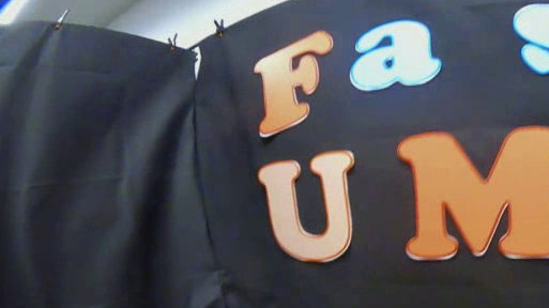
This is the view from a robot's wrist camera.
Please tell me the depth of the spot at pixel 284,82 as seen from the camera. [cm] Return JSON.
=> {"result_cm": 105.6}
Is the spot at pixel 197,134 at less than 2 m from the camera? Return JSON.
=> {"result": true}
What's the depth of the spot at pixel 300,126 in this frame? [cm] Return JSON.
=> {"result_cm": 98.8}
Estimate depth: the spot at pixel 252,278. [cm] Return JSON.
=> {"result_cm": 105.5}
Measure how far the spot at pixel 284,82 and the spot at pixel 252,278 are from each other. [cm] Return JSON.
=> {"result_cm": 68.9}
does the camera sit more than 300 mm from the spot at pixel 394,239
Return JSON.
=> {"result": true}
